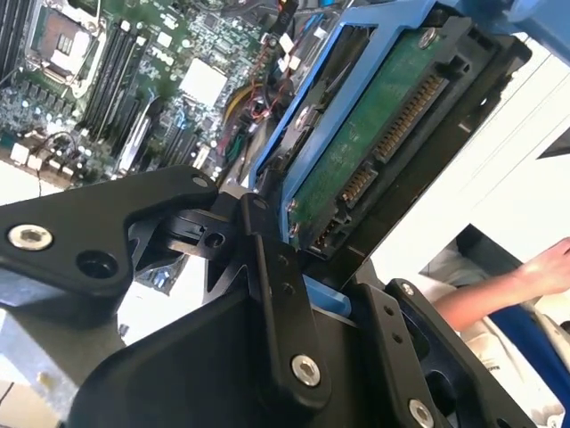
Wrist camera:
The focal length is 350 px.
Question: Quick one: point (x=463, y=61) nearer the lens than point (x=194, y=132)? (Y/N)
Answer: Y

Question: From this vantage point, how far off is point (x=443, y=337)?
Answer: 4.1 inches

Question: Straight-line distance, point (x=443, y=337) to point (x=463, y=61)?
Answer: 3.0 inches

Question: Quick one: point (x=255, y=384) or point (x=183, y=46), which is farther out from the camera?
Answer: point (x=183, y=46)

